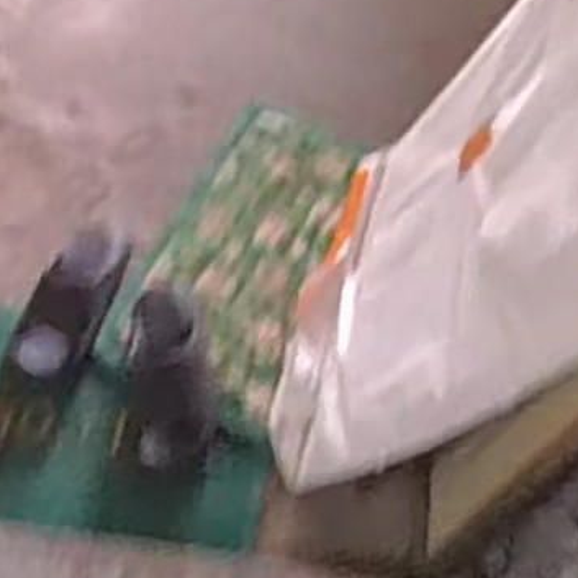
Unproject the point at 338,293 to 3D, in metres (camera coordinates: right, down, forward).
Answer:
(0.067, 0.005, 1.568)

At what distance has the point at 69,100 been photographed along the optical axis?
1849mm

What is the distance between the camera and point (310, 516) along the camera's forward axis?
1.46 m

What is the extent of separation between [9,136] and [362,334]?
725 millimetres

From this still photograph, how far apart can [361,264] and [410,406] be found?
340mm

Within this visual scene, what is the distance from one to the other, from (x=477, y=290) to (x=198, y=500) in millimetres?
490

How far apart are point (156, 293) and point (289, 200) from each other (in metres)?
0.28

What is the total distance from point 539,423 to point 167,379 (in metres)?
0.60

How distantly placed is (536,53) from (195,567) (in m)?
0.70

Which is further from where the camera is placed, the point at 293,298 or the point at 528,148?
the point at 293,298

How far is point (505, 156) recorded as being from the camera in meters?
1.24

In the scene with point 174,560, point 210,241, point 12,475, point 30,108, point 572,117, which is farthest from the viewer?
point 30,108

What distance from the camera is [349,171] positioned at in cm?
173.2

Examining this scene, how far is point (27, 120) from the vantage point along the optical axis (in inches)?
72.10

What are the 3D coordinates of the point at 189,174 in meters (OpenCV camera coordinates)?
(-0.159, -0.182, 1.781)

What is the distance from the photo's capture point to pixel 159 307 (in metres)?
1.53

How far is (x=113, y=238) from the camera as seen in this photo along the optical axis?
1.69 m

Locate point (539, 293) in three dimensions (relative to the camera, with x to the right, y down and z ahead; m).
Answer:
(0.231, 0.003, 1.060)

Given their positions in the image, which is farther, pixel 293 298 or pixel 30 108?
pixel 30 108

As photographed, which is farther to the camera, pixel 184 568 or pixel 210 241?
pixel 210 241

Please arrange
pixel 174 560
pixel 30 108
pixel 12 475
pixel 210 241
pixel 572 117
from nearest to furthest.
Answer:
pixel 572 117 < pixel 174 560 < pixel 12 475 < pixel 210 241 < pixel 30 108

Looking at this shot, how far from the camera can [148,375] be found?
4.925 ft

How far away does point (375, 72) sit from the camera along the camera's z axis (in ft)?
6.13
